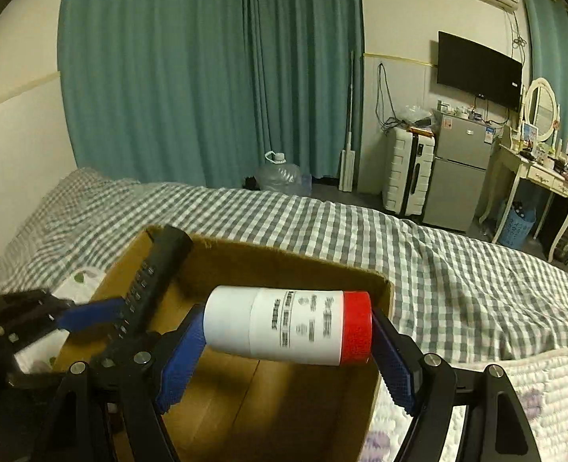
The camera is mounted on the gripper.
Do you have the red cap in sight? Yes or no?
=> yes
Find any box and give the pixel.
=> (288, 414)
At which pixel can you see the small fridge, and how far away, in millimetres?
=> (459, 175), 1289 mm
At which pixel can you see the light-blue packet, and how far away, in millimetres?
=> This image doesn't seem to have a light-blue packet in it.
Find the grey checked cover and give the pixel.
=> (427, 262)
